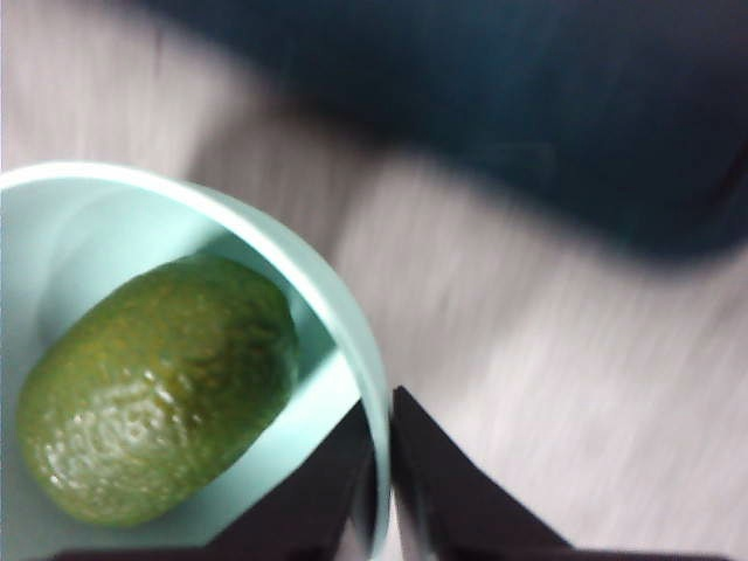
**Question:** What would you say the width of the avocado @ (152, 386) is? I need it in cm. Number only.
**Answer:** 4.8

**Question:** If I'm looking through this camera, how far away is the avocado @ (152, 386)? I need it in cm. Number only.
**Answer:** 11.1

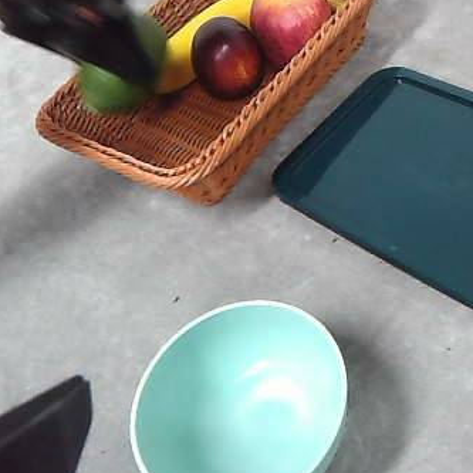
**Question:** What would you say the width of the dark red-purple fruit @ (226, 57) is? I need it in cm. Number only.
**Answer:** 5.6

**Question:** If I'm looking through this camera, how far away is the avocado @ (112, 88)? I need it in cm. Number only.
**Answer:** 52.3

